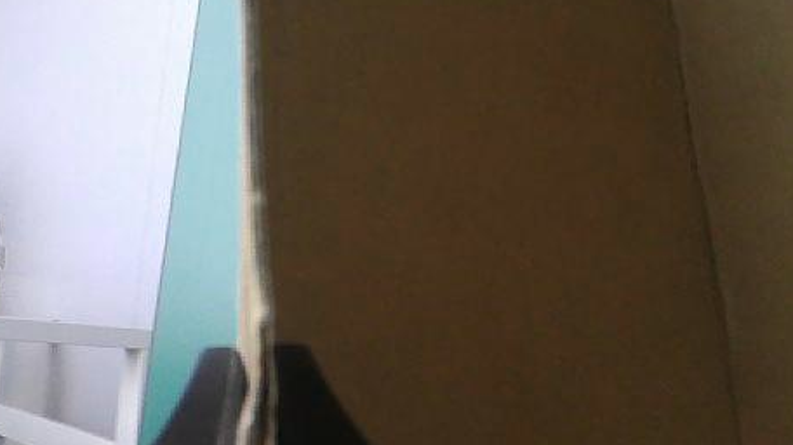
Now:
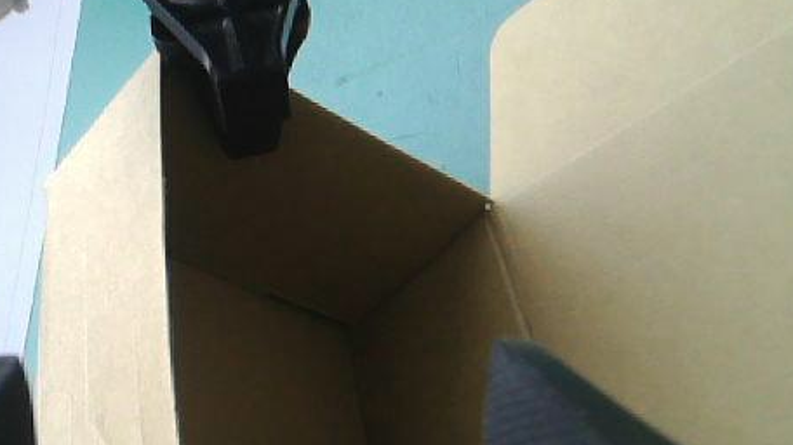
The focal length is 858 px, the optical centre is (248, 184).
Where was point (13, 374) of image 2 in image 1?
on the gripper
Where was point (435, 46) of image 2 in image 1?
out of view
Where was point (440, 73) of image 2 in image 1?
out of view
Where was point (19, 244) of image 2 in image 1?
out of view
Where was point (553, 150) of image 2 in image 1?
out of view
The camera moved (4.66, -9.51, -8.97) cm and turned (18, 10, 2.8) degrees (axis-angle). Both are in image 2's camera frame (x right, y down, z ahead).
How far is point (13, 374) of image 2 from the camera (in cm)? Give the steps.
Same point in image 1: it moves with the camera, so can't triangulate
Depth by eye ~ 11.0 cm
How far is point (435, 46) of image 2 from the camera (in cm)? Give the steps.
Same point in image 1: out of view, so can't triangulate
Depth by eye ~ 45.4 cm
